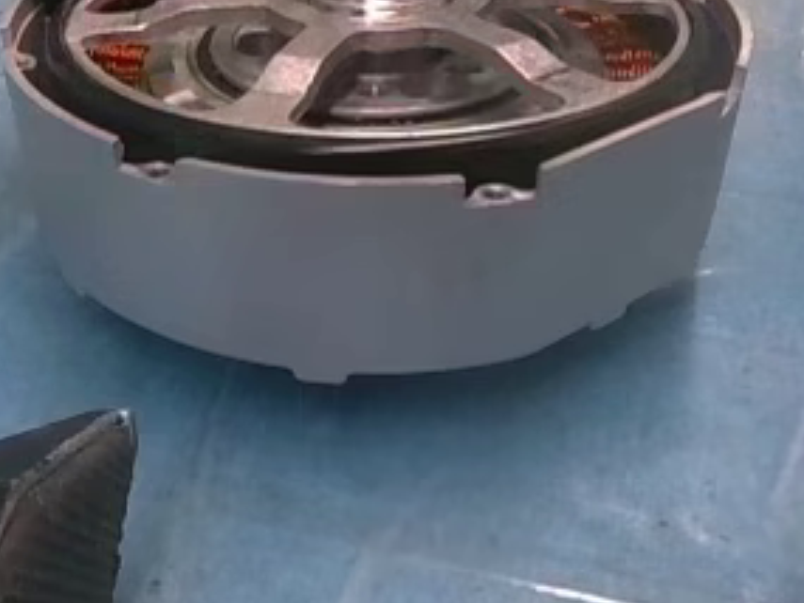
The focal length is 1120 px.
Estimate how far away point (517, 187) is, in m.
0.113
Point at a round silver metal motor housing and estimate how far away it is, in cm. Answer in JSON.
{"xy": [528, 111], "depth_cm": 12.5}
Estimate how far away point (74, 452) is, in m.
0.091
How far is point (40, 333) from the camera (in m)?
0.144
